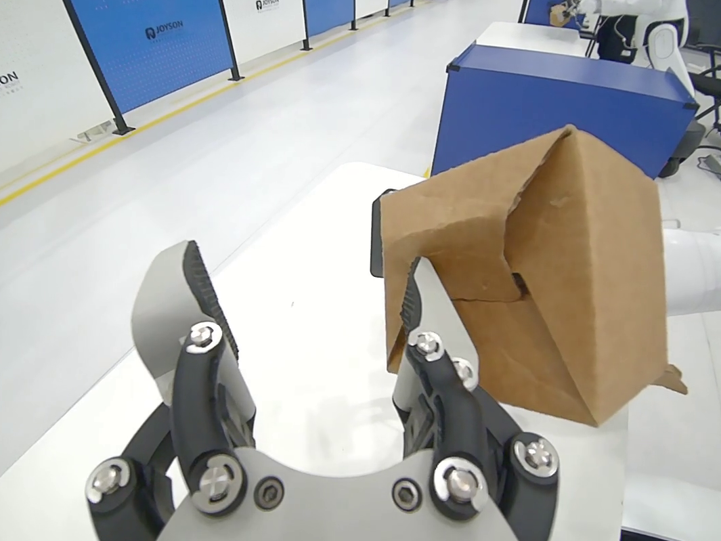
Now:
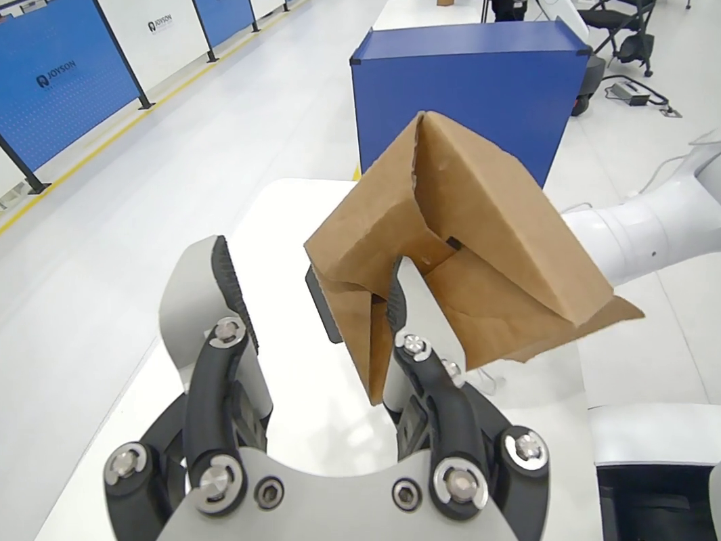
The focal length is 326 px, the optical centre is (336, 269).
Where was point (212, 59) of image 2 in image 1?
[305, 48]
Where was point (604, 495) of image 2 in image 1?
out of view
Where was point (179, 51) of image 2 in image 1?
[278, 33]
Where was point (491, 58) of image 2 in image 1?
[595, 91]
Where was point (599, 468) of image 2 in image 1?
hidden
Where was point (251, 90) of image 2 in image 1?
[336, 83]
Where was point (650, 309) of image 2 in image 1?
[694, 390]
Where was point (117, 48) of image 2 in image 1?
[223, 19]
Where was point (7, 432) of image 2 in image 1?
[40, 338]
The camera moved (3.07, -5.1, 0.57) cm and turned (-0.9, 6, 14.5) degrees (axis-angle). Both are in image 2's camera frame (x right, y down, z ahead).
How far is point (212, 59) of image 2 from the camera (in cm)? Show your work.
Match in image 1: (305, 48)
Lens distortion: small
Without the rotation = (305, 48) rotated by (0.9, -6, -14.5) degrees = (212, 55)
Shift in y = 55 - 59 = -4 px, too small to triangulate
Depth: about 396.1 cm
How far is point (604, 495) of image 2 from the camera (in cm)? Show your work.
Match in image 1: out of view, so can't triangulate
Depth: about 63.1 cm
